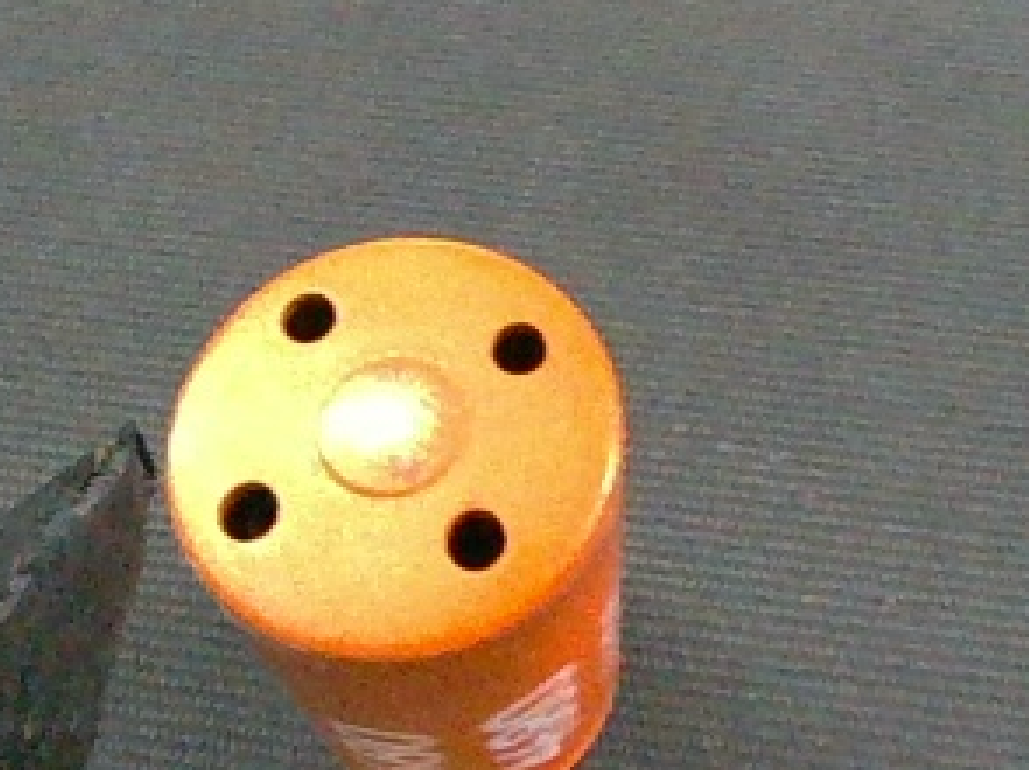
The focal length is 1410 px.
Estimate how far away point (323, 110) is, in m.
0.269
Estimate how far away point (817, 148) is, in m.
0.262
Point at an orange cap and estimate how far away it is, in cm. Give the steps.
Position in the image: (397, 442)
Edge pixels: (176, 526), (621, 526)
Size in pixels = 621 - 176 = 445 px
Real size: about 4.3 cm
Distance = focal length * real size / size in pixels = 1410 * 4.3 / 445 = 13.6 cm
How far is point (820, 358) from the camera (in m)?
0.235
